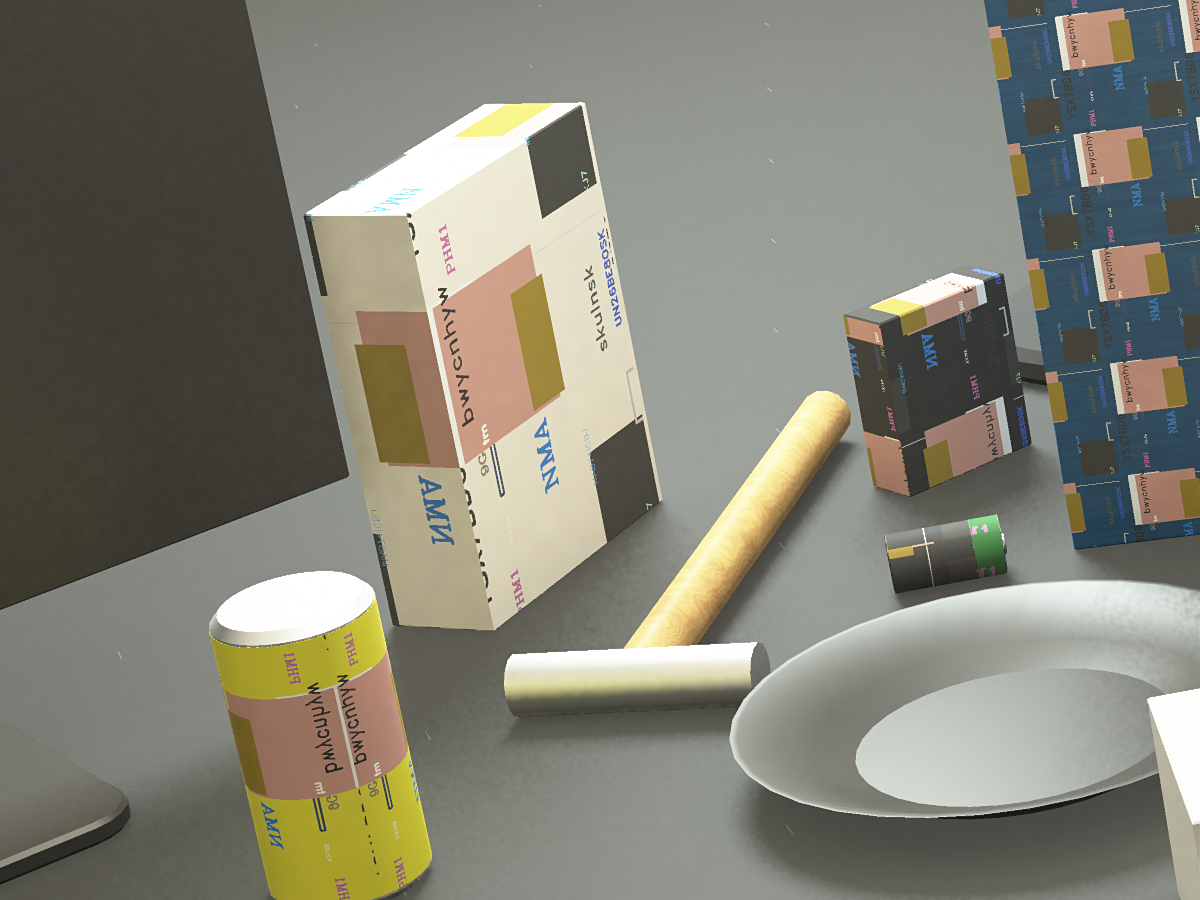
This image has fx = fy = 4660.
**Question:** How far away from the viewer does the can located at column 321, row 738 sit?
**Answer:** about 1.80 meters

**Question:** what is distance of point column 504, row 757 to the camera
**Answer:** about 1.94 meters

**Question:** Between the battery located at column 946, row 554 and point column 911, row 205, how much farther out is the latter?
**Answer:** about 0.54 meters

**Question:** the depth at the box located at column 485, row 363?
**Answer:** about 2.07 meters

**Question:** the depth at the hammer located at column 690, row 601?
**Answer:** about 2.01 meters

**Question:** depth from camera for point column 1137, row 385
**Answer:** about 2.01 meters

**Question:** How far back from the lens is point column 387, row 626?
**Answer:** about 2.11 meters

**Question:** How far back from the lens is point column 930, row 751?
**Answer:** about 1.86 meters

